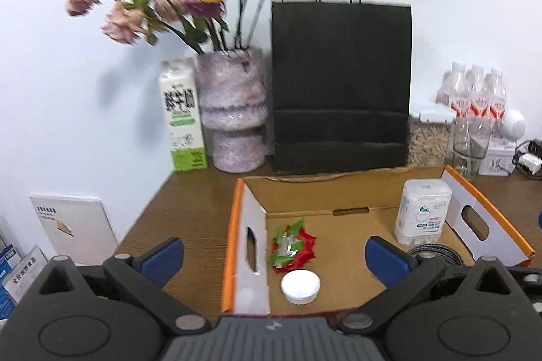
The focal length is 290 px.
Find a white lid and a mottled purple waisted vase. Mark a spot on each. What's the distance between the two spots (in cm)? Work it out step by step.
White lid: pixel (299, 284), depth ≈ 29.2 cm
Mottled purple waisted vase: pixel (229, 78), depth ≈ 48.4 cm
Gap across the image ≈ 30.6 cm
Depth gap = 48.4 - 29.2 = 19.2 cm
Distance = √(gap across the image² + depth gap²) = √(30.6² + 19.2²) = 36.1 cm
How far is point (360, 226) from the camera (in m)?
0.403
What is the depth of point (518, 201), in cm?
40.7
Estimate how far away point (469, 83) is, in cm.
53.4
